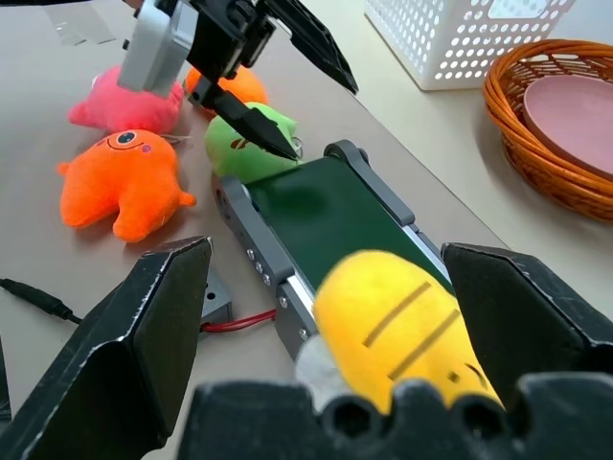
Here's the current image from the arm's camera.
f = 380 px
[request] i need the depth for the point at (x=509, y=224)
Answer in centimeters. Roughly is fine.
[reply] 35
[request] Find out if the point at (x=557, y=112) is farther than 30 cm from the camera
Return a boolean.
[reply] True
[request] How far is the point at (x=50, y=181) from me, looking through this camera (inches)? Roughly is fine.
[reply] 13
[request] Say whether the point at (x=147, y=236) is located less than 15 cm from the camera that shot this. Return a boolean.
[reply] False
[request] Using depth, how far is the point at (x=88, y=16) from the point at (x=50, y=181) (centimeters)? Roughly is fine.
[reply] 31
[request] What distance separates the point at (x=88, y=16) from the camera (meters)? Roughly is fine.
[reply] 0.50
